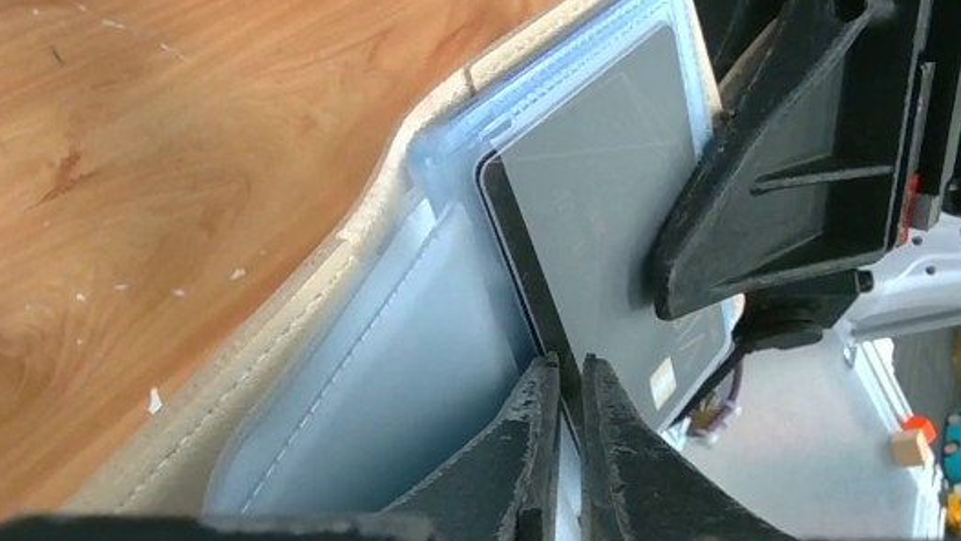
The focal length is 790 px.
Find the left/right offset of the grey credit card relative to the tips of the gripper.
0.2 cm right.

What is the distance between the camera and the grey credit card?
Around 14.0 cm.

